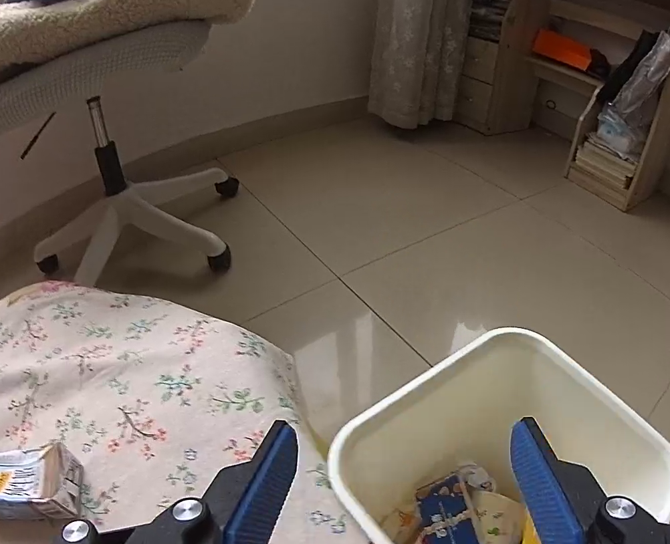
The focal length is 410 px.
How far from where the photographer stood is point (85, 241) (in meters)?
0.966

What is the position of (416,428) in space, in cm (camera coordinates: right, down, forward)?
(6.5, 12.9, 31.8)

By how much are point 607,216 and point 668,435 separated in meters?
0.712

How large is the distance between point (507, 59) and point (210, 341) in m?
1.407

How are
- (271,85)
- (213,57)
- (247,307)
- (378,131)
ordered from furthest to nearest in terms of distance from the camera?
(378,131), (271,85), (213,57), (247,307)

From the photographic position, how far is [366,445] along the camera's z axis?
0.285 meters

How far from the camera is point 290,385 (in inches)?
14.46

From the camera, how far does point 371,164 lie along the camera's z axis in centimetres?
120.1

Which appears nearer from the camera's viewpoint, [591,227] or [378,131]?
[591,227]

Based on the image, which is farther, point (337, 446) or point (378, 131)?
point (378, 131)

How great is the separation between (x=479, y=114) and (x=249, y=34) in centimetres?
85.5

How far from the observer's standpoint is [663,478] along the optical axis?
0.711 ft

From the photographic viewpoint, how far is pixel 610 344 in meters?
0.640

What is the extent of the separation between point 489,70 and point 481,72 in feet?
0.119

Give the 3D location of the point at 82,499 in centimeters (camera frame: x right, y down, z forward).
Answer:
(-20.2, 15.9, 23.5)

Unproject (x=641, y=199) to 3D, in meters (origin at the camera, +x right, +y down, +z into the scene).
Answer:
(0.976, -0.275, 1.059)

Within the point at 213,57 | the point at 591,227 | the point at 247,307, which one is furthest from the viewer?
the point at 213,57

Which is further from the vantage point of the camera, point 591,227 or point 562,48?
point 562,48

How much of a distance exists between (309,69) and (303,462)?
1356mm

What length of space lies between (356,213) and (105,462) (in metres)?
0.814

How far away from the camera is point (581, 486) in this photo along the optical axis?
6.8 cm

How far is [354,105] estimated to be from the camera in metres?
1.475

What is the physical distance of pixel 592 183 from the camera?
1.085 meters
